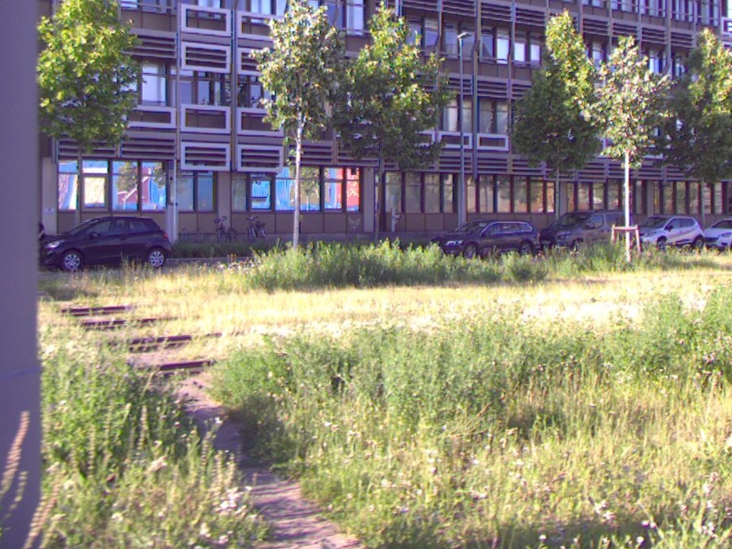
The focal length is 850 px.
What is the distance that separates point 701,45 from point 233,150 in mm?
24602

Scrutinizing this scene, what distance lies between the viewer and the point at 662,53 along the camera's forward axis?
176 ft

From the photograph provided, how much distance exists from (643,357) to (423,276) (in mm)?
9163

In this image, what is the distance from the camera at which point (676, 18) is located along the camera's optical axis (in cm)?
5598

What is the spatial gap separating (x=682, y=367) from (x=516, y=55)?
143 ft

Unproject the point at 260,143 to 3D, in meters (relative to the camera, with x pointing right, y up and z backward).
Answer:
(-4.74, 5.66, -37.83)

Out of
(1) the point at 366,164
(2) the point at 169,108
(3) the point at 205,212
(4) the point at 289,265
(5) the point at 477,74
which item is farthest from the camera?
(5) the point at 477,74

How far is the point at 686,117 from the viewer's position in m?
43.0

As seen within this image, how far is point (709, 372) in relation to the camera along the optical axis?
665 centimetres

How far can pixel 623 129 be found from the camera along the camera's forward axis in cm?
2339

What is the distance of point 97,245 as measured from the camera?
24.0 metres

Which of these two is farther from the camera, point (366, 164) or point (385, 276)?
point (366, 164)

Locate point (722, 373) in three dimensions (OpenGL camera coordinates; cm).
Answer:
(261, -69, -658)

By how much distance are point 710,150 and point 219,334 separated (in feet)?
132

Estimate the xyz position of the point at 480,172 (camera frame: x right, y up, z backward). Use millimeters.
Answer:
(6362, 5613, -48468)

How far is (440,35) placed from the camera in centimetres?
4962

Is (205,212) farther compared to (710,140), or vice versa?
(710,140)

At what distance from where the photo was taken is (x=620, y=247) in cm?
1997

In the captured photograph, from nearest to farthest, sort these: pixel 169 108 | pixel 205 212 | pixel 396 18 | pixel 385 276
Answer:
pixel 385 276, pixel 396 18, pixel 169 108, pixel 205 212

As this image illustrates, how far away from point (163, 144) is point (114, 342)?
2827 centimetres

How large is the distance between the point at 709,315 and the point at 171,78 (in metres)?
31.2

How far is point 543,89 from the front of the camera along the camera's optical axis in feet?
124
